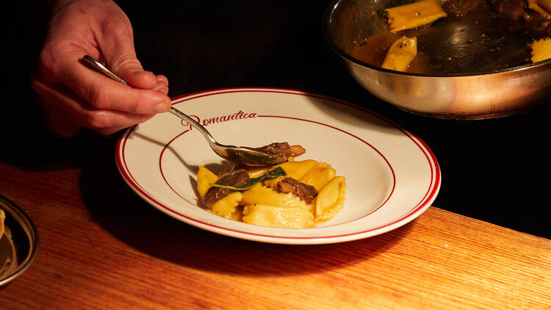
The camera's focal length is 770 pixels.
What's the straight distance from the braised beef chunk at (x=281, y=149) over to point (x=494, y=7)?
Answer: 276 mm
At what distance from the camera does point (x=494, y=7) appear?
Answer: 765 mm
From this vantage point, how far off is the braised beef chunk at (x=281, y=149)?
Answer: 657 mm
